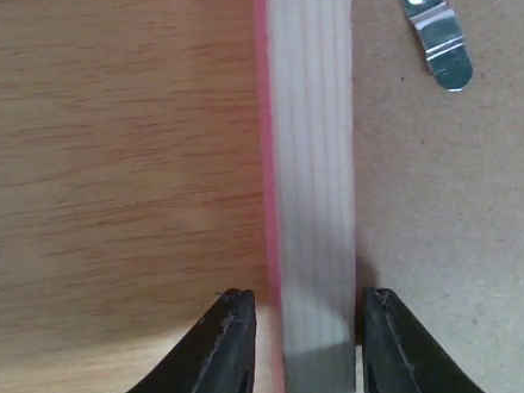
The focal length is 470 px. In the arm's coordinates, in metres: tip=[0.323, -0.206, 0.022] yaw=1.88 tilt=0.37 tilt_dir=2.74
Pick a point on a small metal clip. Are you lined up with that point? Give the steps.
Small metal clip: at (430, 13)
Going straight down, the gripper lands at: (309, 315)
Gap right in the image ≈ 0.027 m
Gap up in the image ≈ 0.061 m
Image right, in the arm's axes = (cos(yaw), sin(yaw)) = (cos(1.88), sin(1.88)) = (-0.304, 0.953)
Image up, in the arm's axes = (-sin(yaw), cos(yaw)) = (-0.953, -0.304)
Move = gap right × image right + gap up × image up = 0.027 × (-0.304, 0.953) + 0.061 × (-0.953, -0.304) = (-0.066, 0.007) m
New position = tip + move = (0.323, -0.206) + (-0.066, 0.007) = (0.257, -0.199) m
Distance to move = √((-0.066)² + 0.007²) = 0.066 m
Lined up (within 0.02 m)? 0.066 ≥ 0.02, so no
